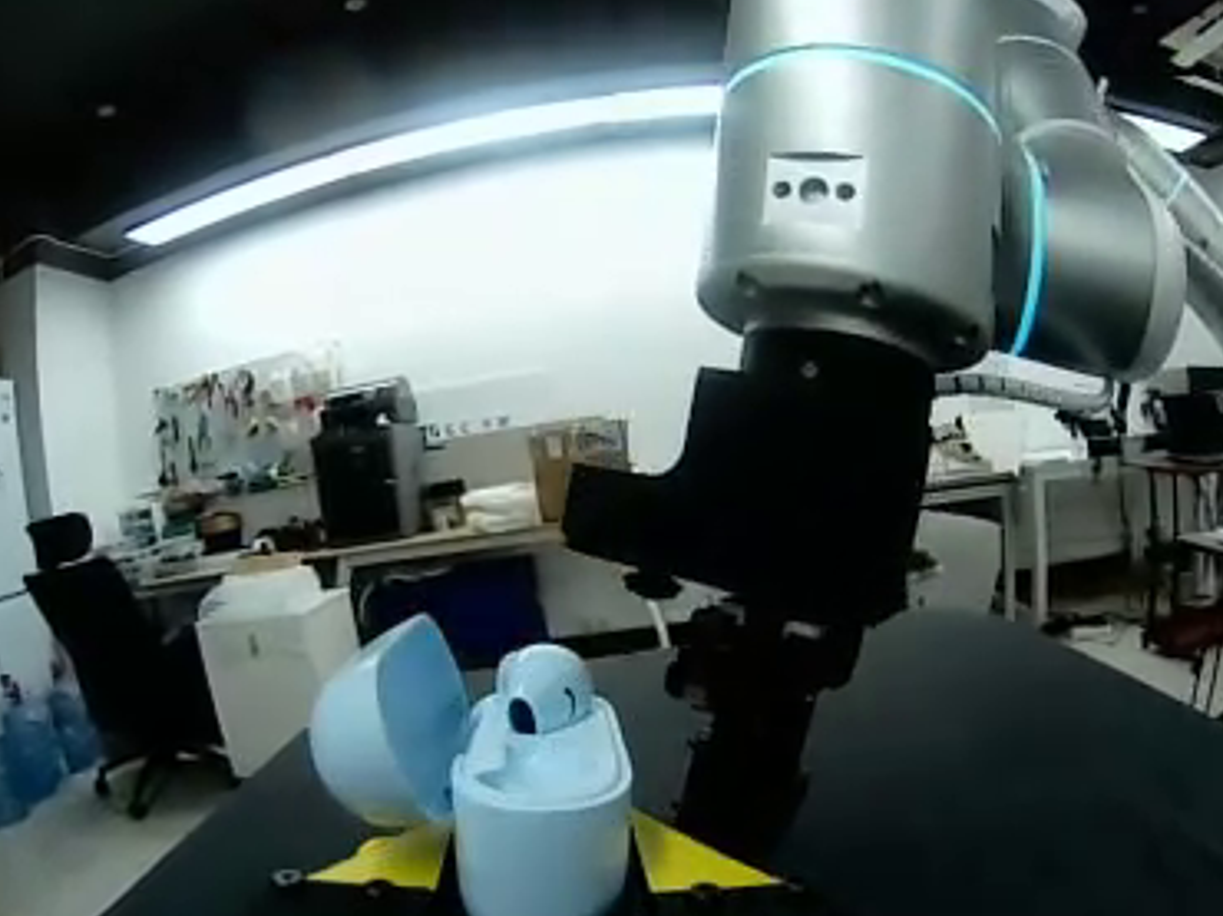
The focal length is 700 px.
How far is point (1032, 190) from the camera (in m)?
0.168
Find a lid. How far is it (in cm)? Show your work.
Position in the image: (391, 712)
Edges: (357, 658), (437, 817)
Apparent size = √((437 - 357)² + (817 - 658)²) = 178 px
Real size ≈ 2.7 cm
Depth = focal length · real size / apparent size = 700 · 2.7 / 178 = 10.6 cm
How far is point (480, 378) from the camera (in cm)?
310.4
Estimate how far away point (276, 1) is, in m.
2.182
